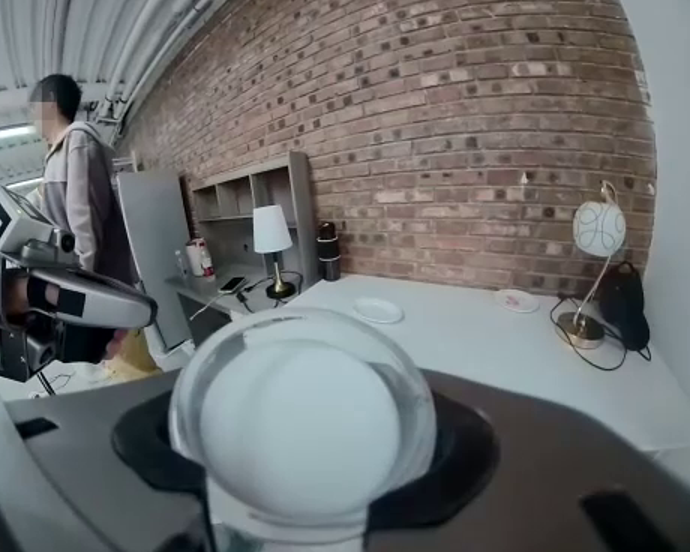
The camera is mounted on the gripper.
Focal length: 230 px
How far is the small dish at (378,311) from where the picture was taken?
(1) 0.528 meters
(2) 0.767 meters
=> (2)
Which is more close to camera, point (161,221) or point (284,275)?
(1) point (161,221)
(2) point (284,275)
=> (2)
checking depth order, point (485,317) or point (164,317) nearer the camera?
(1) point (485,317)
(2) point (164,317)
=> (1)
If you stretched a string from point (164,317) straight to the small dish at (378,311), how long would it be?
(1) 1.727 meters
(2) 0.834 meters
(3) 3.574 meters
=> (1)
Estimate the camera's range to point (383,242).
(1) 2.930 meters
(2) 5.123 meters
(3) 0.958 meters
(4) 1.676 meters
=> (3)
